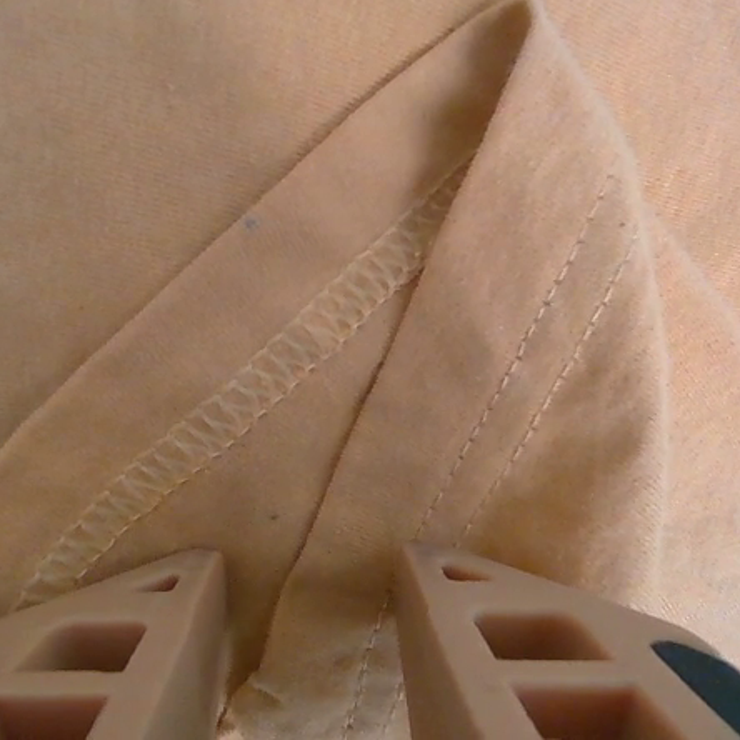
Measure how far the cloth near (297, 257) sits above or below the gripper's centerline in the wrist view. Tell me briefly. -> 4.3 centimeters up.
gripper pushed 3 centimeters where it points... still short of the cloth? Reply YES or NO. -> NO
